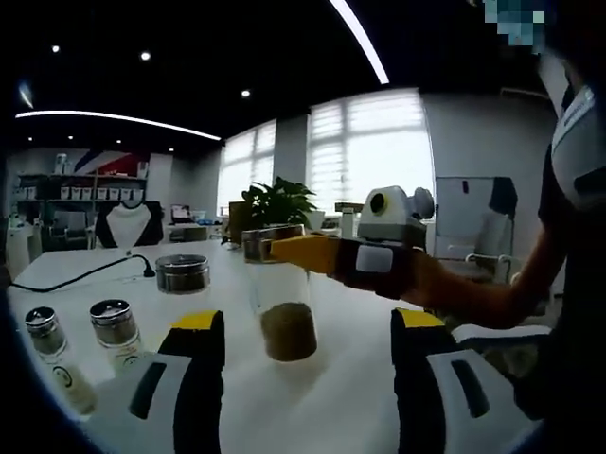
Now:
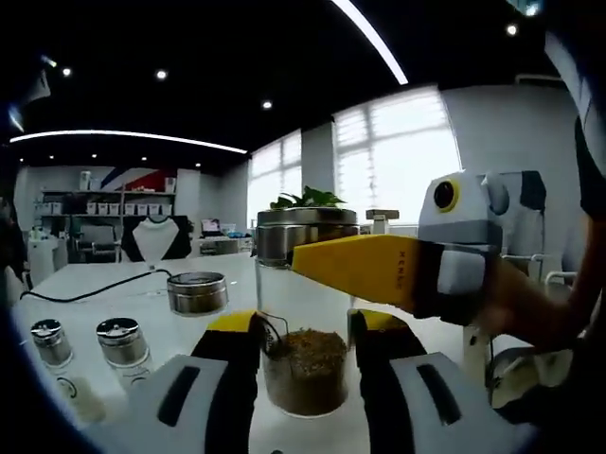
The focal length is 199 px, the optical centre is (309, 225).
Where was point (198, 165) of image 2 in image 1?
[171, 149]
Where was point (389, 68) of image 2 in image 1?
[372, 67]
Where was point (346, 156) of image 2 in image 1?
[319, 148]
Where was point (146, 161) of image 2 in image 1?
[120, 144]
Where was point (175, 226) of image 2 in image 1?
[148, 212]
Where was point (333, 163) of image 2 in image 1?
[306, 154]
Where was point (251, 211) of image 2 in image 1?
[221, 198]
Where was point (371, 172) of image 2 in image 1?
[343, 166]
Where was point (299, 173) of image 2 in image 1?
[271, 162]
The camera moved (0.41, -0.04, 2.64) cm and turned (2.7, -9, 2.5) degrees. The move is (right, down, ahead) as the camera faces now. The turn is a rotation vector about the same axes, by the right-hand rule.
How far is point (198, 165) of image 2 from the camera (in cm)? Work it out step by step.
In image 1: (171, 149)
Lens distortion: too large to triangulate
Depth ≈ 456.7 cm
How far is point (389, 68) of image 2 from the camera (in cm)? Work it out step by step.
In image 1: (372, 67)
Lens distortion: too large to triangulate
Depth ≈ 149.9 cm
